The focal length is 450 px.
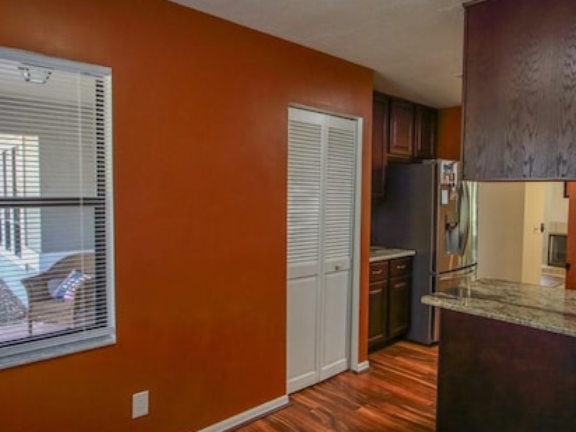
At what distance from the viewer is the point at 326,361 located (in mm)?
3383

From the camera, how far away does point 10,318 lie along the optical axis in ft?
6.71

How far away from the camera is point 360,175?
344 centimetres

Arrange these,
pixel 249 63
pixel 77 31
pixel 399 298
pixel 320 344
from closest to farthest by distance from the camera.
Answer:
pixel 77 31, pixel 249 63, pixel 320 344, pixel 399 298

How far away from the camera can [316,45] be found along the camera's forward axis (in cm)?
295

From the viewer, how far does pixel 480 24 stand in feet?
7.19

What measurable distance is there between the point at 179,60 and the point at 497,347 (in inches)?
86.7

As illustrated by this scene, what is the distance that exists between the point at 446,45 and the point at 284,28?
3.46ft

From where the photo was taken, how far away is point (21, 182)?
2027 mm

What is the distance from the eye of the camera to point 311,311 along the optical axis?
3236 millimetres

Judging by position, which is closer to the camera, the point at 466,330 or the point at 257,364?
the point at 466,330

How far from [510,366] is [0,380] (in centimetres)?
228

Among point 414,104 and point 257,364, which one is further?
point 414,104

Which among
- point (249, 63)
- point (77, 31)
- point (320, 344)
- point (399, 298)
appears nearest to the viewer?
point (77, 31)

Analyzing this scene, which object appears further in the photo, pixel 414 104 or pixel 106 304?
pixel 414 104

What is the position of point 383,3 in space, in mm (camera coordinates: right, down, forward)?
(491, -1078, 2243)

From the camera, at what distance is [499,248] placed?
4599 millimetres

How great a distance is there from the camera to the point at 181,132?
2443mm

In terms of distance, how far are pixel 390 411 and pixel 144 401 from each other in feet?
5.06

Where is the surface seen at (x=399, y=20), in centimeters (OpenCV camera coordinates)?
(62, -109, 245)

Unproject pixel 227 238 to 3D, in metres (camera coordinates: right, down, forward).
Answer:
(-0.35, 0.13, 2.66)

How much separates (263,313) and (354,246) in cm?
99

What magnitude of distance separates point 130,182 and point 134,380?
39.6 inches
